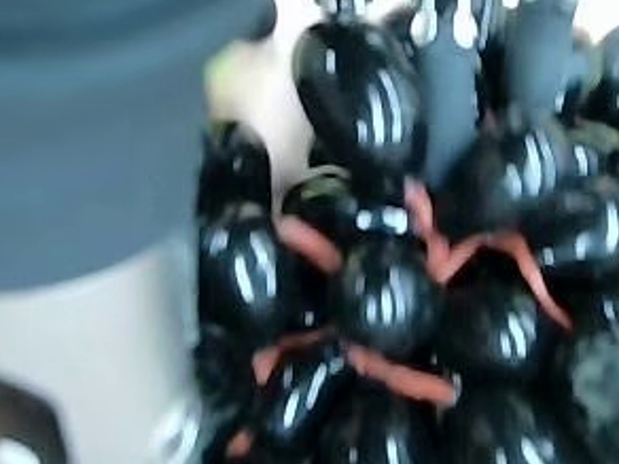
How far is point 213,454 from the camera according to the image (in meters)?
0.109

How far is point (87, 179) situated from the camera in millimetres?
63

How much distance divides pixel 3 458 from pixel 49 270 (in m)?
0.026

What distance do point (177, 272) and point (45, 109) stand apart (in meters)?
0.023

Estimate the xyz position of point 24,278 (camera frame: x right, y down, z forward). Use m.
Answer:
(-0.027, 0.004, 0.067)

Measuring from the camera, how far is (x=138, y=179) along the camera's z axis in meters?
0.065

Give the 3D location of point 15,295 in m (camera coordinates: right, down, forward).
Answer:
(-0.028, 0.006, 0.068)

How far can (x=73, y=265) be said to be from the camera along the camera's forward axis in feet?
0.219

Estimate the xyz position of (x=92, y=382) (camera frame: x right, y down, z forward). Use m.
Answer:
(-0.023, 0.016, 0.075)

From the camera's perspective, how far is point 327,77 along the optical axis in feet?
0.384

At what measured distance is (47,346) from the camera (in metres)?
0.071

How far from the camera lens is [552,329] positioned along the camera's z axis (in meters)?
0.106

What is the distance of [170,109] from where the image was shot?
6.3cm

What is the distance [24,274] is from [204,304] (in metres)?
0.047

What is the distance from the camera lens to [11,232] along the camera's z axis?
6.4 cm
